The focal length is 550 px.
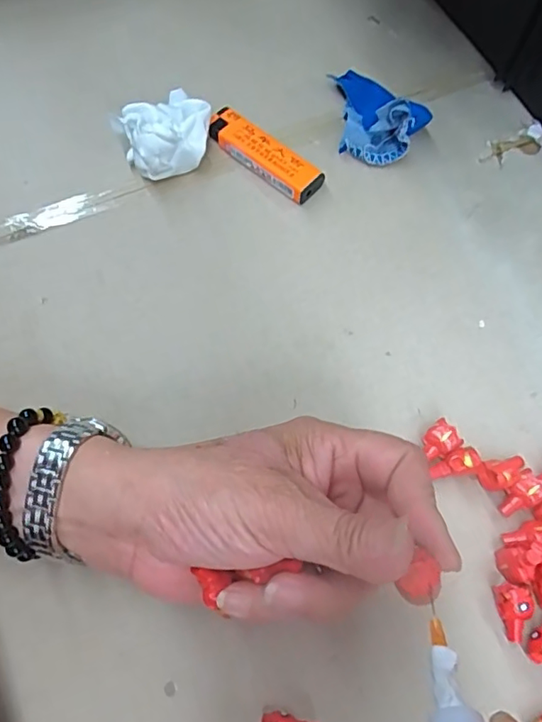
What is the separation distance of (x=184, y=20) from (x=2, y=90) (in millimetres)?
143

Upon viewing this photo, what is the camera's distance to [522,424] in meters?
0.304

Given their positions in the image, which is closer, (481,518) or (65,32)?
(481,518)

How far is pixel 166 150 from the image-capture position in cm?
31.9

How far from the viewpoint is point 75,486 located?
216 mm

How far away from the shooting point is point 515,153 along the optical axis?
1.196ft

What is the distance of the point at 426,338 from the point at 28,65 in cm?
32.5

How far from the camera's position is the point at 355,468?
0.217 meters

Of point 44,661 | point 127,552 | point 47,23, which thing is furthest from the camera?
point 47,23

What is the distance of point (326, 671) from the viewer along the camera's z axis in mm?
255

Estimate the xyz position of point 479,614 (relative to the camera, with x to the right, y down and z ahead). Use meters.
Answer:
(0.102, 0.124, 0.270)

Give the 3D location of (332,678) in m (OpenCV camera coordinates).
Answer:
(0.028, 0.146, 0.253)

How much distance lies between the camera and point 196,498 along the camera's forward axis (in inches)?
7.74

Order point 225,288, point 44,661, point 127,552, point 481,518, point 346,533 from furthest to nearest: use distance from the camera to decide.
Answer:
point 225,288
point 481,518
point 44,661
point 127,552
point 346,533

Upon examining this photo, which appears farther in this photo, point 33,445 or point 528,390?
point 528,390

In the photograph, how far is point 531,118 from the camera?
0.368m

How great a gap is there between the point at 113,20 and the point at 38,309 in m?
0.245

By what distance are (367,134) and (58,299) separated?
8.30 inches

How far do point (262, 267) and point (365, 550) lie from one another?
0.595 feet

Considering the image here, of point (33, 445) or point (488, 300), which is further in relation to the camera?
point (488, 300)

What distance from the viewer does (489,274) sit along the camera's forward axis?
1.092 ft

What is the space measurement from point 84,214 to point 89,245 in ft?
0.067

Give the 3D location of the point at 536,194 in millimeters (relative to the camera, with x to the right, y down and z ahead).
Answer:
(172, -108, 356)
